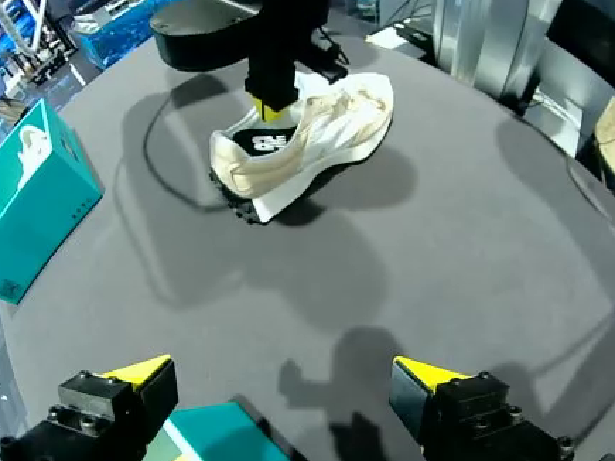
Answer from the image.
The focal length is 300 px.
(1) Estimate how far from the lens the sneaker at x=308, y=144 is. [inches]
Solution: 12.5 inches
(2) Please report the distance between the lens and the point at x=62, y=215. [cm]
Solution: 38.1 centimeters
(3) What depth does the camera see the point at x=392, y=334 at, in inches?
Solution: 11.3 inches
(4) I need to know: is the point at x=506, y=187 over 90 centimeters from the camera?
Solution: no
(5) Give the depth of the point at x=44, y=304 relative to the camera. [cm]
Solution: 35.2 centimeters
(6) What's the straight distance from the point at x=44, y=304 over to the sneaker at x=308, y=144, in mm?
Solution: 499 millimeters
